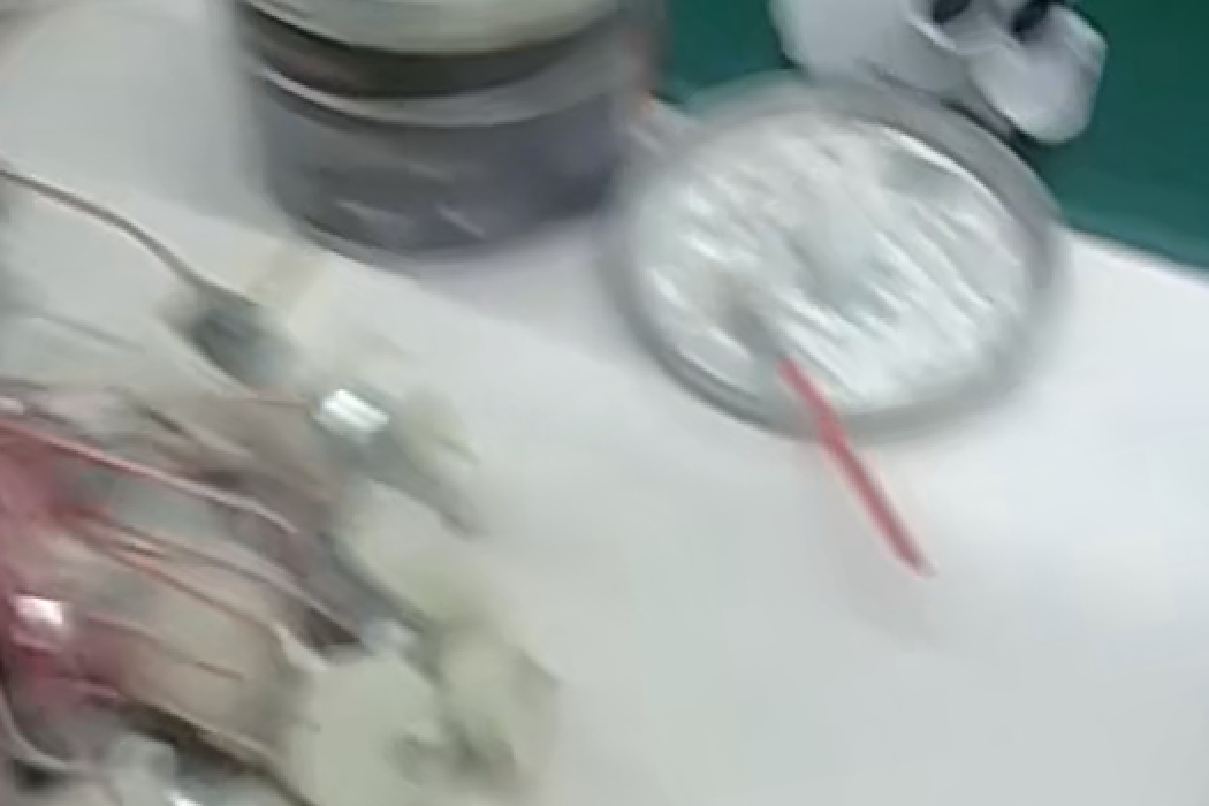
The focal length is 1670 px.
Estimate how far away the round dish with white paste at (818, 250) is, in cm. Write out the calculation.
Edge pixels: (606, 256), (1059, 256)
Actual span ≈ 13.7 cm
Apparent span = 1059 − 606 = 453 px
Depth = focal length × actual span ÷ apparent span = 1670 × 13.7 ÷ 453 = 50.5 cm
